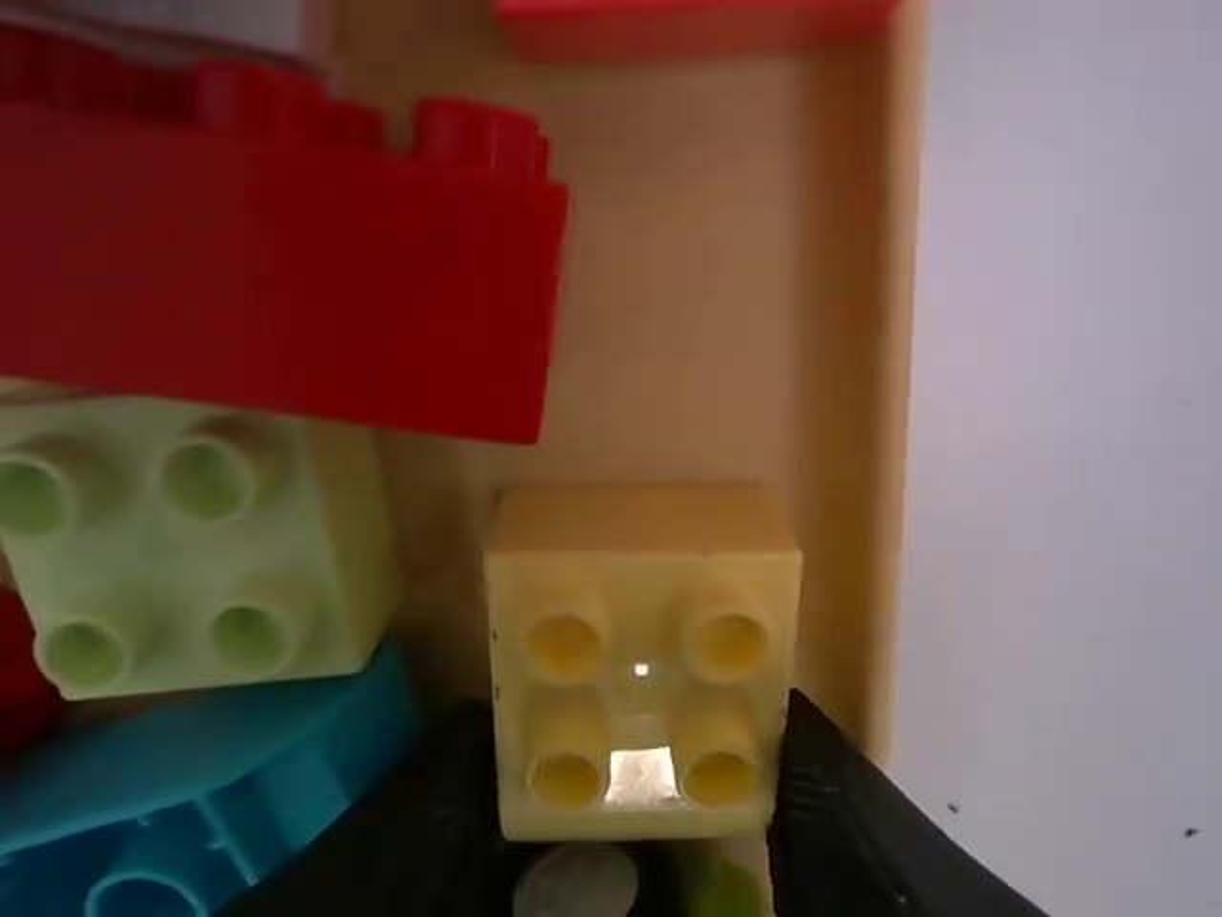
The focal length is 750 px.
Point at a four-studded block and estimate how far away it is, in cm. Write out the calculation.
Position in the image: (646, 696)
Edge pixels: (643, 486), (643, 839)
Apparent span = 839 - 486 = 353 px
True span ≈ 4.0 cm
Distance = focal length · true span / apparent span = 750 · 4.0 / 353 = 8.5 cm
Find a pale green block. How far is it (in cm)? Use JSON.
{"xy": [191, 539], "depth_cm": 7.2}
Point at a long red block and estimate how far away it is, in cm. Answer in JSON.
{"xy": [289, 277], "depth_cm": 5.4}
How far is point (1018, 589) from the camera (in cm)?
10.2
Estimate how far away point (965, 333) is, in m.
0.090
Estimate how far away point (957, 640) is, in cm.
10.4
